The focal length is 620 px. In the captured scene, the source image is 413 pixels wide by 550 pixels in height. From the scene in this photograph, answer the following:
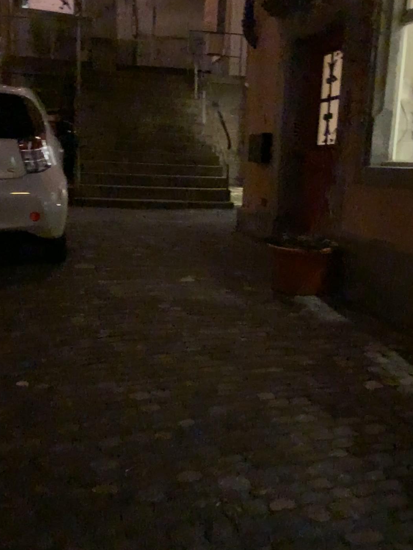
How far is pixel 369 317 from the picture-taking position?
13.6 ft

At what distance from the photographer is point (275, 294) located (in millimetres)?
4568

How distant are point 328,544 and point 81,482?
887 millimetres

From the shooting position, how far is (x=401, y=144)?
14.5 feet

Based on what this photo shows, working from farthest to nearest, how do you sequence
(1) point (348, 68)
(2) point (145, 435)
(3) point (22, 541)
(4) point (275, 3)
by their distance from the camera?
1. (1) point (348, 68)
2. (4) point (275, 3)
3. (2) point (145, 435)
4. (3) point (22, 541)

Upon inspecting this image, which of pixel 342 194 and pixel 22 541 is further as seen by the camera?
pixel 342 194

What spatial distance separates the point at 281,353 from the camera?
3.48 meters

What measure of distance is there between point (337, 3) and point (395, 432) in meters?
2.99

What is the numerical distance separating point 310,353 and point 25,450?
5.57ft

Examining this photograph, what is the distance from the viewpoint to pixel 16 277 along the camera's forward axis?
4.77 m

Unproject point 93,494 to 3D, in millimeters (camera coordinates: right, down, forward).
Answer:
(-396, 765, 2159)

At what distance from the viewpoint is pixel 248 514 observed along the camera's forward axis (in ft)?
6.79

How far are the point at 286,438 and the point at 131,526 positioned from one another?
833 millimetres

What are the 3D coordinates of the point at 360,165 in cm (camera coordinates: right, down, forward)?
(112, -80, 456)

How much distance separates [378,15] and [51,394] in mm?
3377

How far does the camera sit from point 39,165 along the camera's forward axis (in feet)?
16.1

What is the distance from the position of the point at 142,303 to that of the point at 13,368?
4.09 ft

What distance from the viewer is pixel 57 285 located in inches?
181

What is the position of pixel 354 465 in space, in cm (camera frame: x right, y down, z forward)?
(57, 73, 239)

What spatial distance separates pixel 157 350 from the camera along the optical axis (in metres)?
3.46

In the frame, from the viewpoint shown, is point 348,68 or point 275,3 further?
point 348,68

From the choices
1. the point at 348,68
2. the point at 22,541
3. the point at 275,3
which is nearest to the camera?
the point at 22,541

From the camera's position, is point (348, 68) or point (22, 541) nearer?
point (22, 541)
